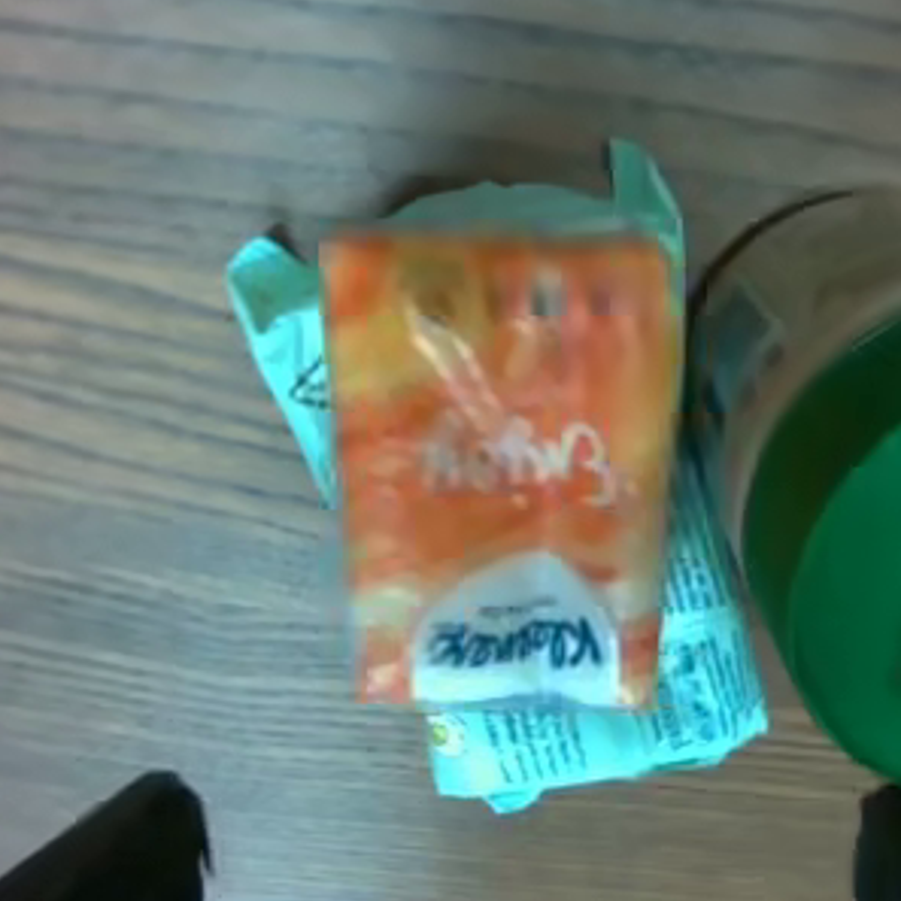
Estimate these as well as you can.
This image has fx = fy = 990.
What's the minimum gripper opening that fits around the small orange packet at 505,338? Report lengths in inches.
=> 1.8 inches
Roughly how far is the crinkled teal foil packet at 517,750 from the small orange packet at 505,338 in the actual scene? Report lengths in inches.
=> 3.6 inches
